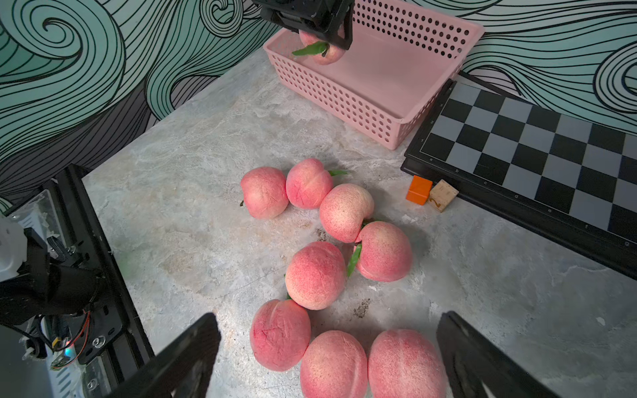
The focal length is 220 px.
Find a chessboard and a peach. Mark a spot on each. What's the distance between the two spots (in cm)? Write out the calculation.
Chessboard: at (538, 165), depth ~ 31.9 cm
Peach: at (334, 360), depth ~ 23.3 cm
Difference across the image ~ 35.7 cm
Depth difference = 31.9 - 23.3 = 8.6 cm
Straight-line distance = sqrt(difference across the image**2 + depth difference**2) = sqrt(35.7**2 + 8.6**2) = 36.7 cm
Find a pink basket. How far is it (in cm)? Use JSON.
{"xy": [379, 89], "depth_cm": 45.5}
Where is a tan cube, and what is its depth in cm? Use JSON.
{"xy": [443, 192], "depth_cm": 33.1}
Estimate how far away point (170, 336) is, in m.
0.329
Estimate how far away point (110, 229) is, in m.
0.418
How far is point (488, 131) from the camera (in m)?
0.352
